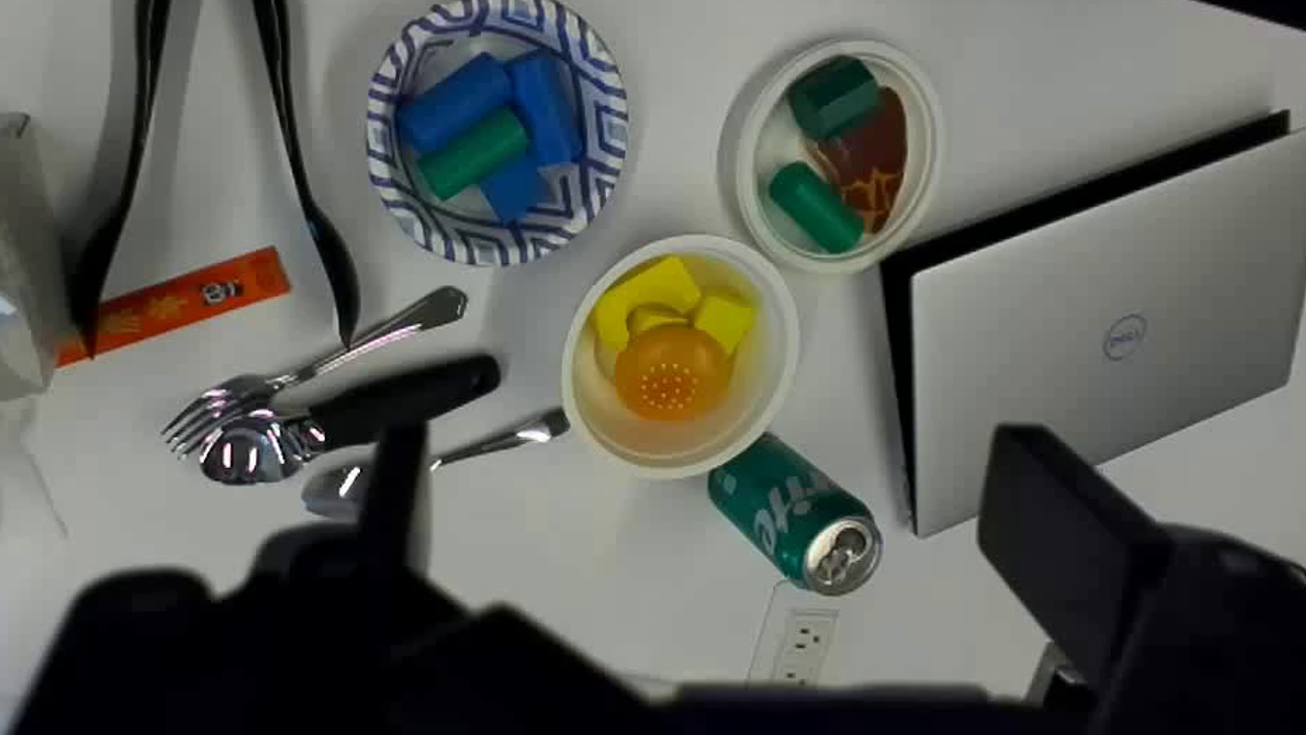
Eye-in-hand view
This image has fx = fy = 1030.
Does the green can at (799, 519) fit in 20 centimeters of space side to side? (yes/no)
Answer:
yes
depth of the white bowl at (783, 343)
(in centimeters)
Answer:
64.0 centimeters or so.
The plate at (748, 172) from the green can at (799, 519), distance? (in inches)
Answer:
They're about 8.5 inches apart.
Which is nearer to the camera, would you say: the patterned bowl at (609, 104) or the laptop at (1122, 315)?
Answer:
The patterned bowl, I think.
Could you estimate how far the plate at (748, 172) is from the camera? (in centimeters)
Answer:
I'd estimate 64.3 centimeters.
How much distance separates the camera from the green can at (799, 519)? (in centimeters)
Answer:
Estimated at 62.9 centimeters.
